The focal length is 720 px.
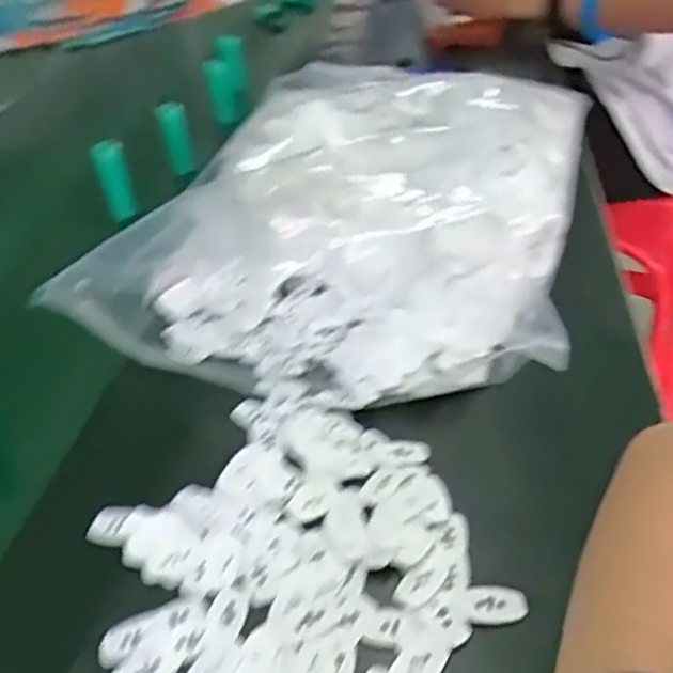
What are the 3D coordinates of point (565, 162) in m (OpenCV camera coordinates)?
(0.185, -0.140, 0.581)

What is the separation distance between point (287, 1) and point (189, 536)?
117.2 centimetres

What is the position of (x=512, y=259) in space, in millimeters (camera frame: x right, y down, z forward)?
(118, -52, 483)

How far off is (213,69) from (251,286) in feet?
1.378

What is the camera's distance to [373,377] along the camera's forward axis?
0.434m

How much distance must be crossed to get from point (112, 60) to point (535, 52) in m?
0.683

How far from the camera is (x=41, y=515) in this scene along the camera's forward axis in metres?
0.378

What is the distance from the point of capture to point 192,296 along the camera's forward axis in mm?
522

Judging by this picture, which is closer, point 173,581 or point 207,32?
point 173,581

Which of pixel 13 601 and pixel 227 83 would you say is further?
pixel 227 83

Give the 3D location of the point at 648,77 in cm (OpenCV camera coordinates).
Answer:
(41.0, -34.0, 94.3)

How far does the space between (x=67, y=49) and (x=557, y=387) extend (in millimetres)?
1072

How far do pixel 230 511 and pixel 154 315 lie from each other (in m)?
0.194

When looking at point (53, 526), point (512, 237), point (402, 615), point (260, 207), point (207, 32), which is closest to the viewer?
point (402, 615)

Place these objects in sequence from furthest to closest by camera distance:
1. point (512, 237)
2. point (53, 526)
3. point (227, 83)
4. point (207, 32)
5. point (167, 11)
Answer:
point (167, 11), point (207, 32), point (227, 83), point (512, 237), point (53, 526)

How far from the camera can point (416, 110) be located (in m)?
0.631

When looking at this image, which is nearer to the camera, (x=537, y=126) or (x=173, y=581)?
(x=173, y=581)

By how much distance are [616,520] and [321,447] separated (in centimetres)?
15.8

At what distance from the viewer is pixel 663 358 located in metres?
1.261

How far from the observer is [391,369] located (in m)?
0.435

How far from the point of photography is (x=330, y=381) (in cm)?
44.7

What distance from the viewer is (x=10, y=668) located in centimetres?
33.0

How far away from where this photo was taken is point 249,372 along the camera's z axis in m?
0.463
